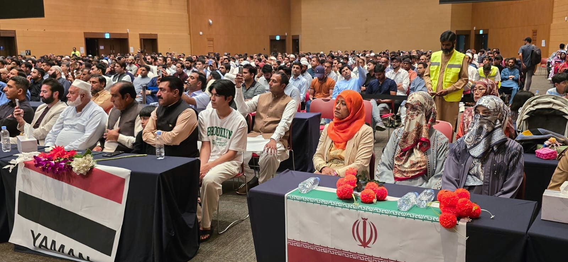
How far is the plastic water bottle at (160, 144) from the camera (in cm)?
340.8
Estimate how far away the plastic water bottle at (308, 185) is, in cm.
250.4
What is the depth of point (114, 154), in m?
3.50
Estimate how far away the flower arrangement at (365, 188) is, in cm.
233.0
